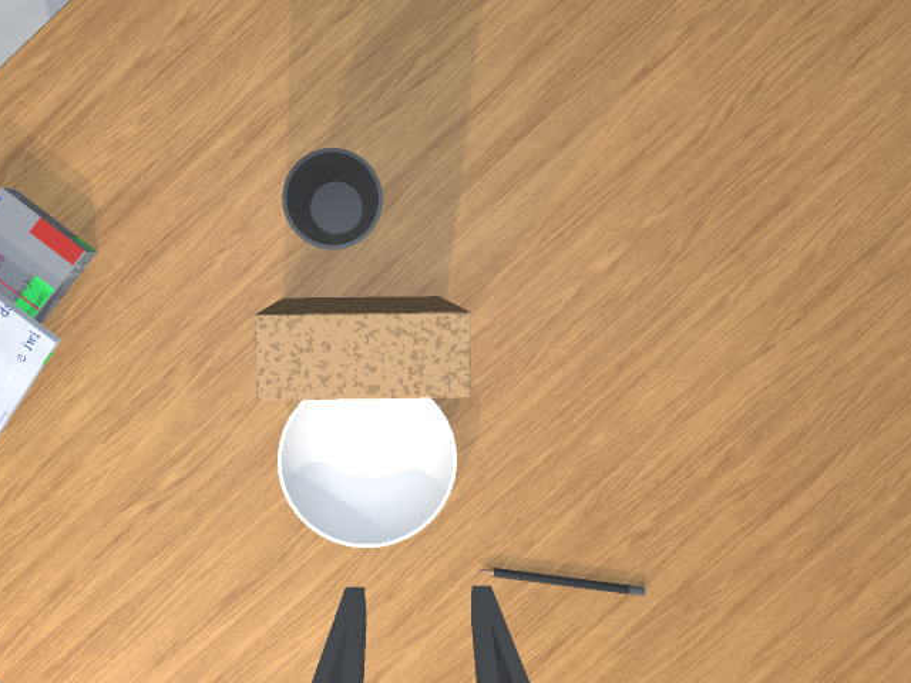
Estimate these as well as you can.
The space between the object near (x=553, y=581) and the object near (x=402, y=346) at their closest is 18.6 centimeters.
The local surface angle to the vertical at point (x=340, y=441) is 90°.
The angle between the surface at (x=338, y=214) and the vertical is 90°.
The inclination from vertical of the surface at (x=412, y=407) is 50°.
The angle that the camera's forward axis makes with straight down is 10°.
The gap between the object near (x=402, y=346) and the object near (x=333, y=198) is 3.8 centimeters.
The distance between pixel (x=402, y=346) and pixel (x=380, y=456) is 20.8 centimeters.
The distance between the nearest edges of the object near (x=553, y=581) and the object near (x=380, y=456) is 7.3 centimeters.
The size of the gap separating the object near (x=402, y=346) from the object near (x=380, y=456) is 0.7 centimeters.
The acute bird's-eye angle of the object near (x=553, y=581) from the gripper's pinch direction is 10°.
